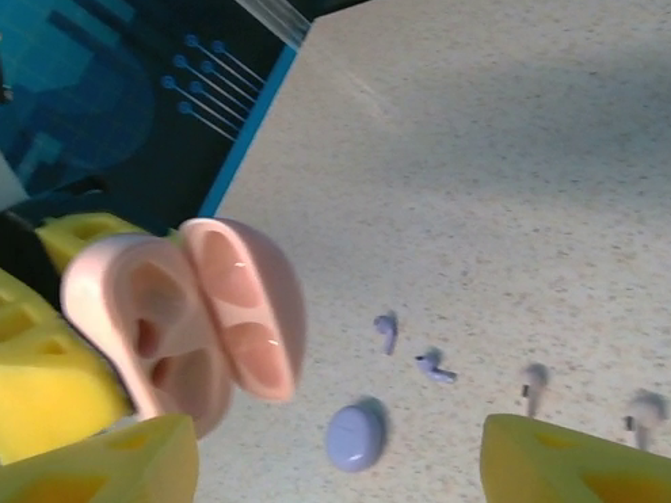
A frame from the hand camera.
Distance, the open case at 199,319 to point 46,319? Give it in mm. Looks like 36 mm.
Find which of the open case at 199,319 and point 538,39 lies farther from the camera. Looks like point 538,39.
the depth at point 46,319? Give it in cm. About 12.1 cm from the camera.
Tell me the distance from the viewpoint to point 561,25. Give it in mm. Depth: 457 mm.
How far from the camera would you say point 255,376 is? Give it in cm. About 12.5 cm.
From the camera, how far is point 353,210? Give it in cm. Close to 55.1 cm.
